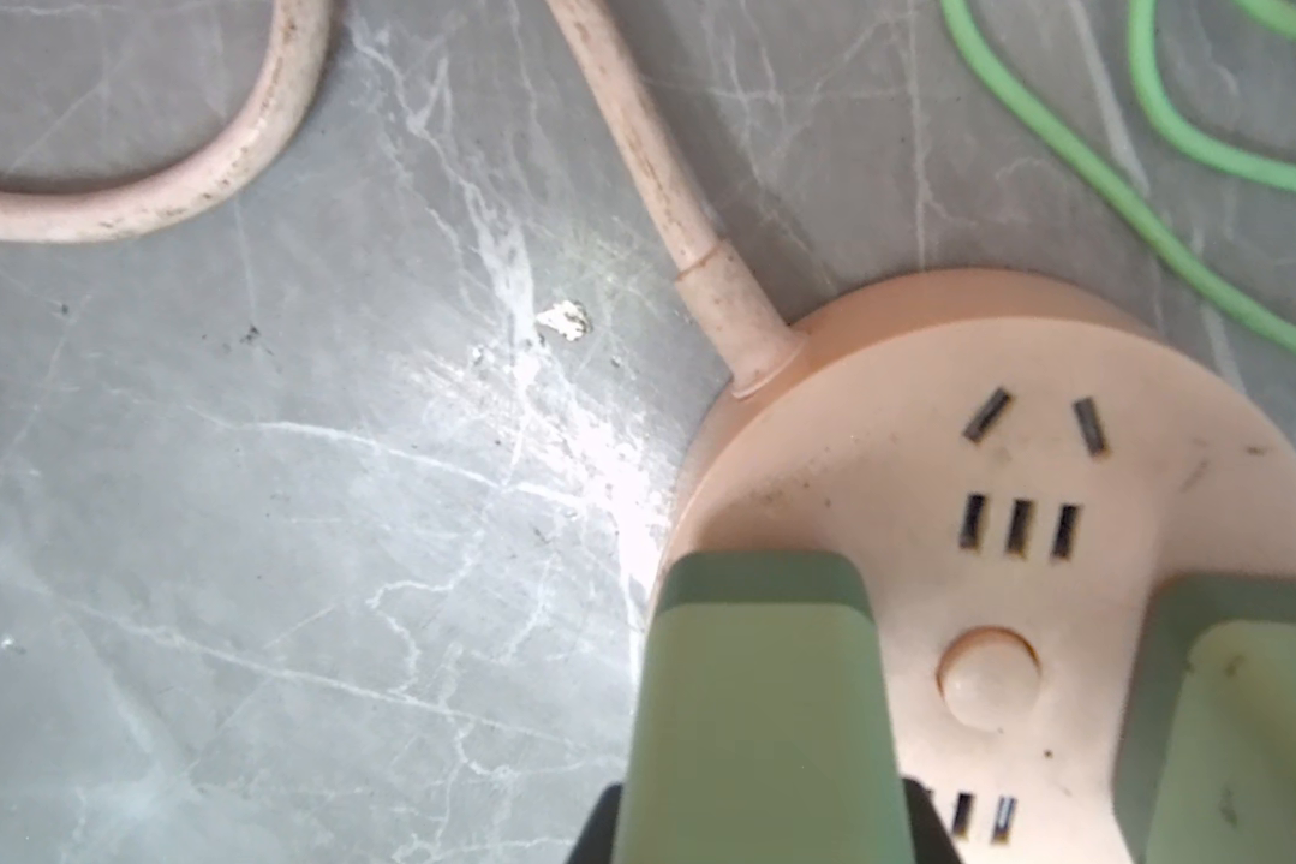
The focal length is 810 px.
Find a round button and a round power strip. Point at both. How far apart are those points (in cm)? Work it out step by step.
Round button: at (989, 672), depth ≈ 10.5 cm
Round power strip: at (980, 441), depth ≈ 10.1 cm
Difference in the image plane ≈ 2.9 cm
Depth difference = 10.5 - 10.1 = 0.4 cm
Total distance = sqrt(difference in the image plane^2 + depth difference^2) = sqrt(2.9^2 + 0.4^2) = 2.9 cm
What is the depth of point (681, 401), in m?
0.13
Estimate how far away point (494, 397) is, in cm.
13.0
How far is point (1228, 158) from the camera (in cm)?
11.5
